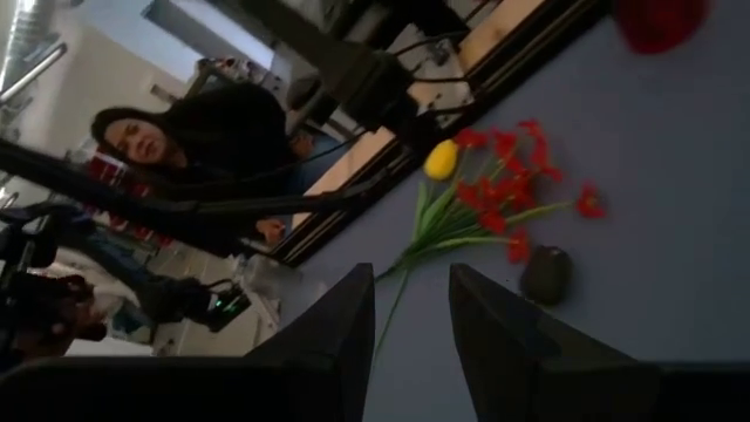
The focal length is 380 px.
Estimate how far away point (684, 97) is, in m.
0.29
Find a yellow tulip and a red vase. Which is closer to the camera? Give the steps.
Yellow tulip: at (441, 162), depth ~ 44.2 cm
Red vase: at (660, 22), depth ~ 30.1 cm
Comparison: 30.1 < 44.2
Closer to the camera: red vase
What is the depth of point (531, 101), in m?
0.41
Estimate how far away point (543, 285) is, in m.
0.28
